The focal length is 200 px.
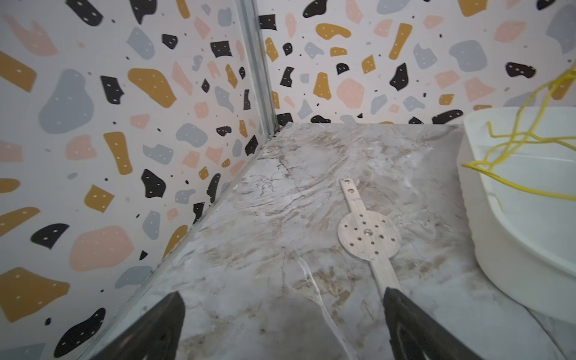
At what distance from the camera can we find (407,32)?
0.346 meters

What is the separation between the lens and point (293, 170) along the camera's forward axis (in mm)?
351

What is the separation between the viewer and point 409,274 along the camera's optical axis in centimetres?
19.1

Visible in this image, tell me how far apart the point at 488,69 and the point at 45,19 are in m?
0.582

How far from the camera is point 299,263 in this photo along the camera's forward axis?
218 mm

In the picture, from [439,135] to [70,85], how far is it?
518 millimetres

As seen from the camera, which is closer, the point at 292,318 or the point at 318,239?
the point at 292,318

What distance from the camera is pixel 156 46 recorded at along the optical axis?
27.6 cm

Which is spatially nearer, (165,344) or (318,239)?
(165,344)

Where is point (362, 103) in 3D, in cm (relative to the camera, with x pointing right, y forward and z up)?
(17.0, 43.7, 17.4)

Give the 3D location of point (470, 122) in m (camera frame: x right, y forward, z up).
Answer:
(0.238, 0.258, 0.080)

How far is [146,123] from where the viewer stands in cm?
27.7

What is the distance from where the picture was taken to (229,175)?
43.5cm

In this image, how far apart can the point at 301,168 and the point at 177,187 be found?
0.677 ft

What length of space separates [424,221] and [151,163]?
361 mm

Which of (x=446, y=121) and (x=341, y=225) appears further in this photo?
(x=446, y=121)

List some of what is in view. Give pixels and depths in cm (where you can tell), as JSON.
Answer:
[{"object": "thin yellow cord", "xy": [505, 146]}, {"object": "drilled metal plate", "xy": [367, 237], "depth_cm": 22.1}, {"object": "white tub", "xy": [514, 265], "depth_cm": 14.6}]

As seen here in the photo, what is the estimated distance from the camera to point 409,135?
0.373m
